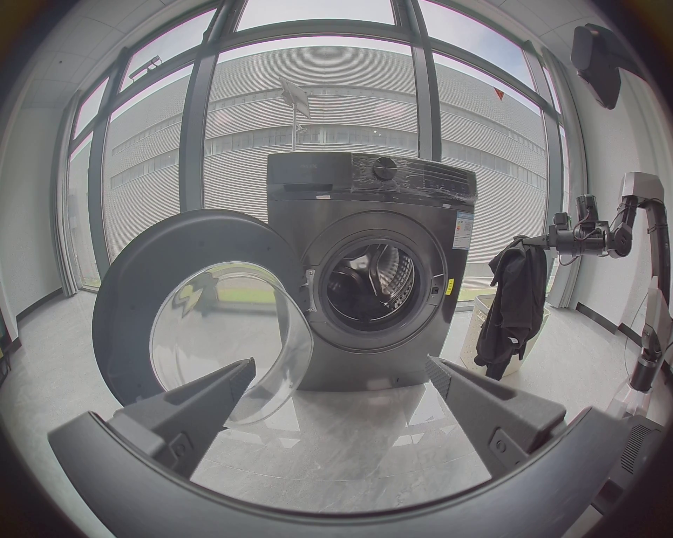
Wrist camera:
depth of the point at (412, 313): 21in.
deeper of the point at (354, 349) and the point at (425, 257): The point at (354, 349).
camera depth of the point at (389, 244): 19in.
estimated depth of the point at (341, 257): 19in.
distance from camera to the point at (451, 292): 21in.
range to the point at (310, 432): 19in.
